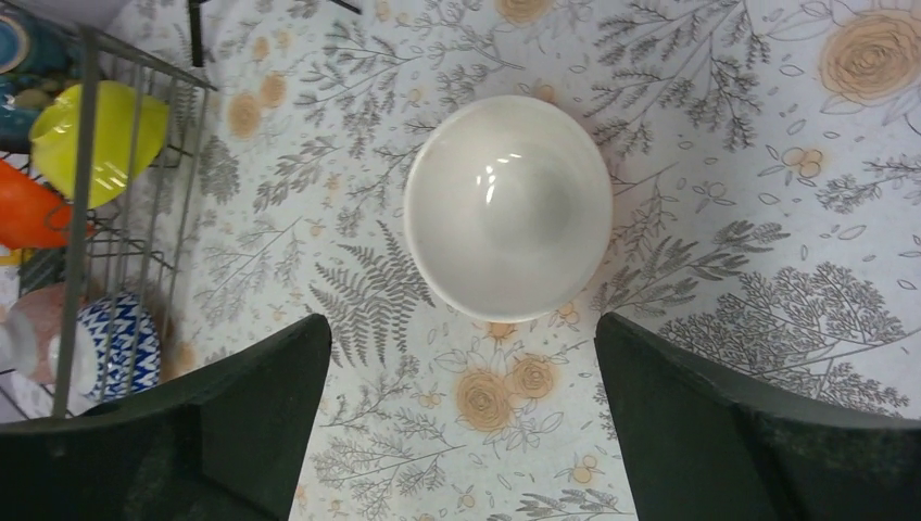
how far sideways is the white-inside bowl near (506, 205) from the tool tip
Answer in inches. 1.1 to the right
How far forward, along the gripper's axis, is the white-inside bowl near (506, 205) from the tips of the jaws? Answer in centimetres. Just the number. 13.9
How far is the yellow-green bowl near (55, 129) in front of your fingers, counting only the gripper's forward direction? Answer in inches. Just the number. 8.8
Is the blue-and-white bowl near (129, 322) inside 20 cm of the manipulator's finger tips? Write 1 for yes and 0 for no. 0
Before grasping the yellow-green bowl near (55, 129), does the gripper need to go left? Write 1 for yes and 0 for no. 1
